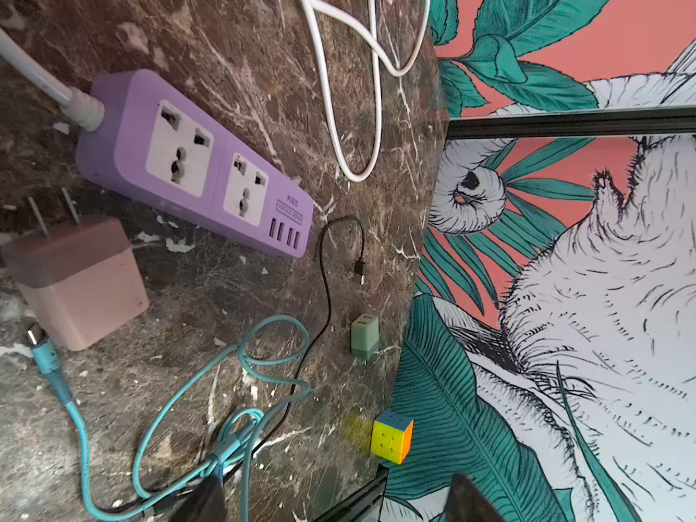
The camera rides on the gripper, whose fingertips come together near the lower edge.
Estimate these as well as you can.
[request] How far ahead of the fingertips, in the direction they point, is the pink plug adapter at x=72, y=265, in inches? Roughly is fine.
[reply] 3
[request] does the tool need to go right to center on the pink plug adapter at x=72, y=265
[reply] no
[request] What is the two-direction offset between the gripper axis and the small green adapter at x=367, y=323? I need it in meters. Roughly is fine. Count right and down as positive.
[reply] (0.05, 0.15)
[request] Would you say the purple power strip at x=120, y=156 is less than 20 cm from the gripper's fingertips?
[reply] yes
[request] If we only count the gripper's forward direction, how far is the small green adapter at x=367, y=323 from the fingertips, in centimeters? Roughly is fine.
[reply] 34
